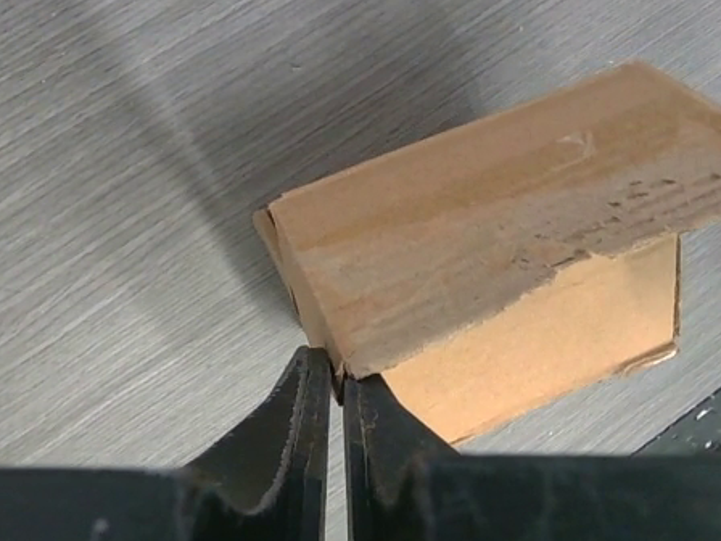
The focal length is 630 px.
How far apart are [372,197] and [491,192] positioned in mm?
28

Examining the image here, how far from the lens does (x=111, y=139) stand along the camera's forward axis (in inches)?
8.96

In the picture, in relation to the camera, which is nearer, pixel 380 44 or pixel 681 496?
pixel 681 496

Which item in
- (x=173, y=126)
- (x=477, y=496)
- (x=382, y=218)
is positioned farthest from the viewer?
(x=173, y=126)

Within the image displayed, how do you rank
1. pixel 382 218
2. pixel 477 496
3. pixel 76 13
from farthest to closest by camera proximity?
pixel 76 13
pixel 382 218
pixel 477 496

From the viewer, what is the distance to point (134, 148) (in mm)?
231

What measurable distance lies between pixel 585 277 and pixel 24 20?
0.642ft

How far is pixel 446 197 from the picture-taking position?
5.76 inches

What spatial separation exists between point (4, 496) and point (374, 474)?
0.160 feet

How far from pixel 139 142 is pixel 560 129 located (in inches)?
5.95

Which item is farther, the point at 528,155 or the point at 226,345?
the point at 226,345

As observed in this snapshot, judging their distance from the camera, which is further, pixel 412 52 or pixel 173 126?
pixel 412 52

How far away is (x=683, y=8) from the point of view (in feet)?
0.994

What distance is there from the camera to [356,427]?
0.314ft

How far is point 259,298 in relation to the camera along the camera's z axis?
0.269 meters

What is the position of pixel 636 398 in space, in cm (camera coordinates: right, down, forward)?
(16.6, 7.7, 37.9)

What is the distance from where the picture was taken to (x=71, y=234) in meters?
0.232

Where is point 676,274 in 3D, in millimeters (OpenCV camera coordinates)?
(96, 1, 192)

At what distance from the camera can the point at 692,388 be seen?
397 millimetres

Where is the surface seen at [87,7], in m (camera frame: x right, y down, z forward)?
(-0.092, -0.089, 0.212)

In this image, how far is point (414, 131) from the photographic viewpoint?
27.1 cm

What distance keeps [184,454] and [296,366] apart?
17.5 centimetres

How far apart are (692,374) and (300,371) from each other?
1.142 feet
